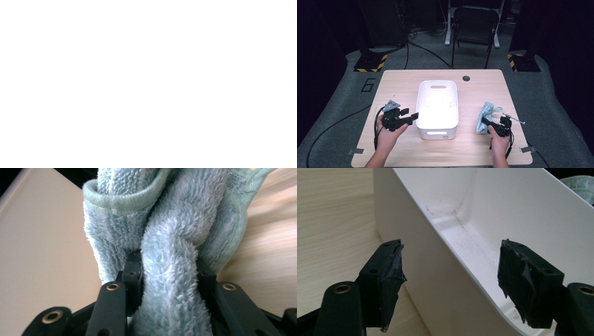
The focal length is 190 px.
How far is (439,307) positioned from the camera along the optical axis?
18.4 centimetres

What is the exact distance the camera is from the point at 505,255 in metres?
0.098

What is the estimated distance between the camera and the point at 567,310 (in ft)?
0.222

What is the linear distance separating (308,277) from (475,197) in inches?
10.86

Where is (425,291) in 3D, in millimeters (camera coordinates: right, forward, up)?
(-21, 199, -40)

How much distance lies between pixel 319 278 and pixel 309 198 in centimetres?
15.4

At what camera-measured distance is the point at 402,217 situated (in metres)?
0.189

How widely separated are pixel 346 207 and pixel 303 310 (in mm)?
172

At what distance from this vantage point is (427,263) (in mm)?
176

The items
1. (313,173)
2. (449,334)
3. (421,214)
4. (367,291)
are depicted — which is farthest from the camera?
(313,173)

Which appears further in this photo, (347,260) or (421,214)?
(347,260)

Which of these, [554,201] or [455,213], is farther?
[455,213]

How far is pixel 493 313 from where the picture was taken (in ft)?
0.335

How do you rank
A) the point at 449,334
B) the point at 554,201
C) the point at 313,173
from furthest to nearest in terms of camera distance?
the point at 313,173
the point at 554,201
the point at 449,334

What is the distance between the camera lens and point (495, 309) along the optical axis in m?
0.099

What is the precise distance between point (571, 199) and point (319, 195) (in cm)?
37.4

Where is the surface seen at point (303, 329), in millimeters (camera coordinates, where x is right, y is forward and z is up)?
(-47, 61, -26)

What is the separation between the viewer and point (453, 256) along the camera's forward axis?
0.407ft

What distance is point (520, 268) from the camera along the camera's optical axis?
8.6 cm

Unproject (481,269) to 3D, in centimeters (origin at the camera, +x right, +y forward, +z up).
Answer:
(5.4, 29.6, -2.7)

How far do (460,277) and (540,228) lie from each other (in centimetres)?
19.2

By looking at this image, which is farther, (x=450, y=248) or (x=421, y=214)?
(x=421, y=214)

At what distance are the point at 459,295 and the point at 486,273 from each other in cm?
16.3
